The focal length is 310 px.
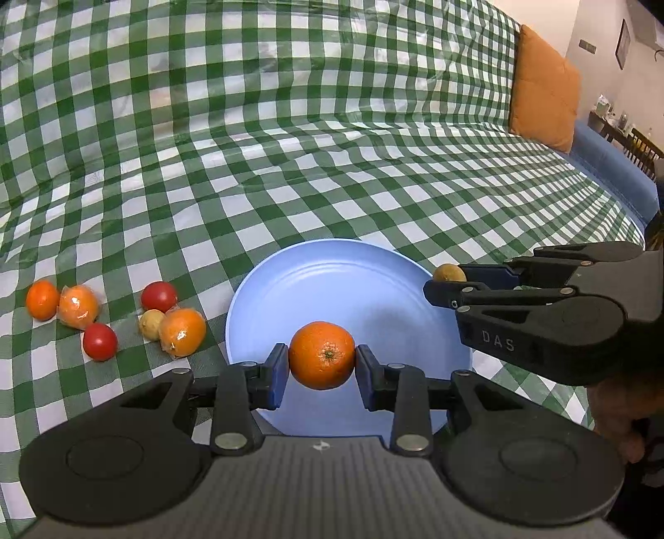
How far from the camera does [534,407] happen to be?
0.064 metres

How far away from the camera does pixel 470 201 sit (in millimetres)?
443

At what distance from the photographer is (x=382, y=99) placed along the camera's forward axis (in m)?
0.581

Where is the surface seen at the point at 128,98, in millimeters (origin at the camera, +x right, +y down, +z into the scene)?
(-294, -268, 339)

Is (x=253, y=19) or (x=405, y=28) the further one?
(x=405, y=28)

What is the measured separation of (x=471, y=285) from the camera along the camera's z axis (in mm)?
174

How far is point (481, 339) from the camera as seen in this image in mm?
132

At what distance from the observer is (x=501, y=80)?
2.375 feet

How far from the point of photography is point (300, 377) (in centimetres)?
15.1

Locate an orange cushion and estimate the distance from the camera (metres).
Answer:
(544, 89), 0.719 metres

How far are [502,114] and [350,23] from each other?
65.4 cm

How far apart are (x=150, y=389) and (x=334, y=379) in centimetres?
9.1

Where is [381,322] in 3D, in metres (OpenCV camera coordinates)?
(0.051, 0.041, 0.271)

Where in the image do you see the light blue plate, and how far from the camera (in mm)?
(374,290), 291 mm

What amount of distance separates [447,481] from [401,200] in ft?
1.320

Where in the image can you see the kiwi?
(449, 274)

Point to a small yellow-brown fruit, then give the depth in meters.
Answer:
[150,324], 0.220 meters

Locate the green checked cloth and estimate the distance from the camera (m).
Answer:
[291,145], 0.453 m

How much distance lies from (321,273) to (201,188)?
0.207 metres

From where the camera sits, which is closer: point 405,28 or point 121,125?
point 121,125

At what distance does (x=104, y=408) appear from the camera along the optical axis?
0.201 feet

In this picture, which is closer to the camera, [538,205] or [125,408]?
[125,408]
